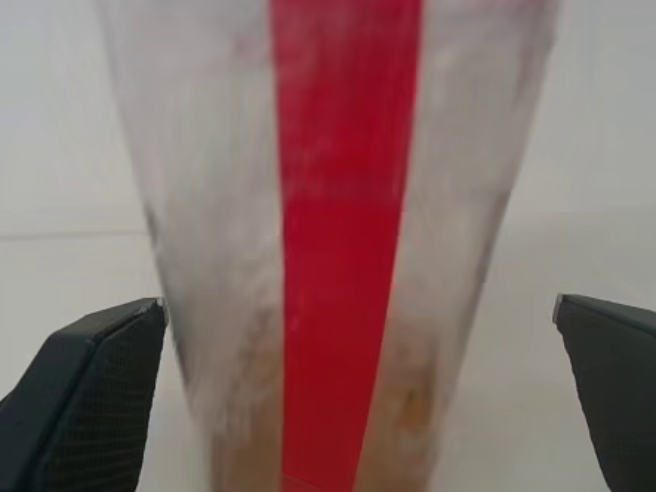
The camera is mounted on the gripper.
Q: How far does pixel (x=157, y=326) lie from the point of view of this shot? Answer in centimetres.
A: approx. 9.1 cm
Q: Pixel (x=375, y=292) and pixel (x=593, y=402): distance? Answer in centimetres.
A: approx. 4.1 cm
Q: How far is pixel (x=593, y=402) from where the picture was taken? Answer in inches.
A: approx. 3.5 in
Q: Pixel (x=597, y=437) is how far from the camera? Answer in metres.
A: approx. 0.088 m
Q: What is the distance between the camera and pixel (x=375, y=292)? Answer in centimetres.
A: approx. 7.8 cm
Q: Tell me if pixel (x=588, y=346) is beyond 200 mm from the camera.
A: no
